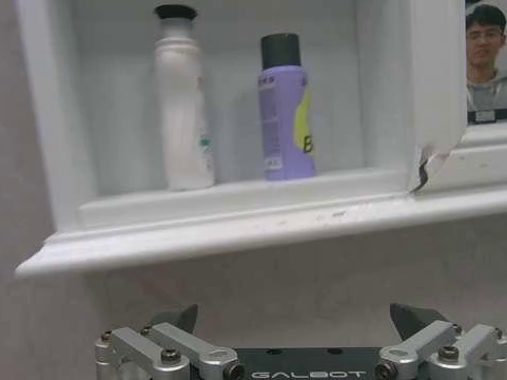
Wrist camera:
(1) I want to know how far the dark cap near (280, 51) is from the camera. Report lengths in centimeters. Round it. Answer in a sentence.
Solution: Measured from the camera, the dark cap near (280, 51) is 34 cm away.
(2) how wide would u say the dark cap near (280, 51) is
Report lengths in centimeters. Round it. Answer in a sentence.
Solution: The real width of the dark cap near (280, 51) is roughly 3 cm.
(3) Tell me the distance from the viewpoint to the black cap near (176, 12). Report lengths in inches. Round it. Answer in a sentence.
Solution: In this image, the depth of the black cap near (176, 12) is roughly 12 in.
